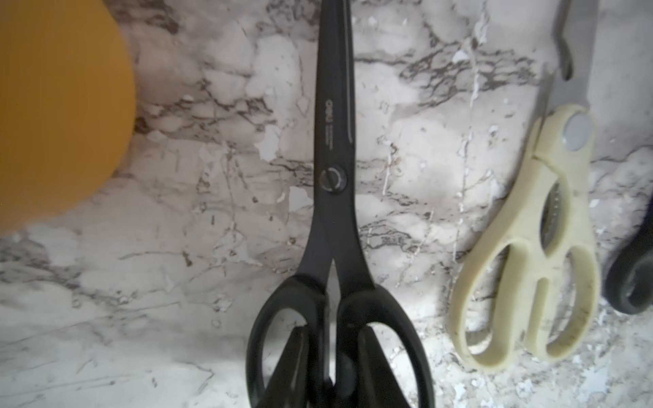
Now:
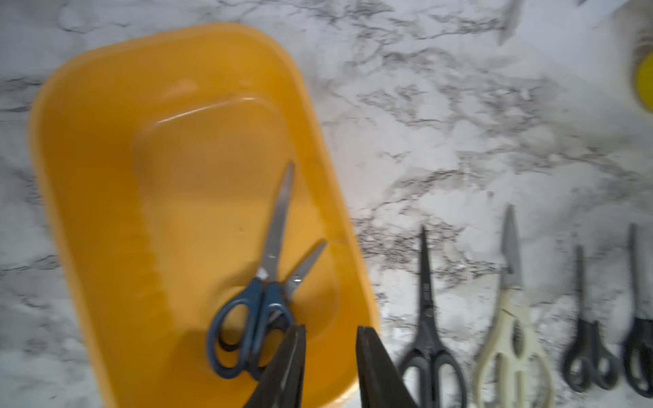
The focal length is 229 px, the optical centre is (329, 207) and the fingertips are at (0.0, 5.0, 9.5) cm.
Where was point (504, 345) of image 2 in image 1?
[527, 229]
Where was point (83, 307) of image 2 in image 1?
out of view
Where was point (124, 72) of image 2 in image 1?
out of view
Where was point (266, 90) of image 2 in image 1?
out of view
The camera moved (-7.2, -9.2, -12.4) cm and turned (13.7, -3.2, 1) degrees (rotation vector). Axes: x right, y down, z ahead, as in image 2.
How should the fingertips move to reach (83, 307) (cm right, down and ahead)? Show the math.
Match in image 1: out of view, so can't triangulate
Depth by eye ≈ 13.5 cm
Right of the camera ≈ -14.6 cm
Down from the camera ≈ 5.5 cm
Offset = (right, down, depth) − fingertips = (-14.6, 5.5, 13.5) − (0.0, 5.0, 9.5) = (-14.6, 0.5, 4.0) cm
Between the fingers? no
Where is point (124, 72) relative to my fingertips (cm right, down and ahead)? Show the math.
Match in image 1: out of view, so can't triangulate
Depth by eye ≈ 16.3 cm
Right of the camera ≈ -14.6 cm
Down from the camera ≈ -9.1 cm
Offset = (right, down, depth) − fingertips = (-14.6, -9.1, 16.3) − (0.0, 5.0, 9.5) = (-14.6, -14.1, 6.8) cm
Between the fingers? no
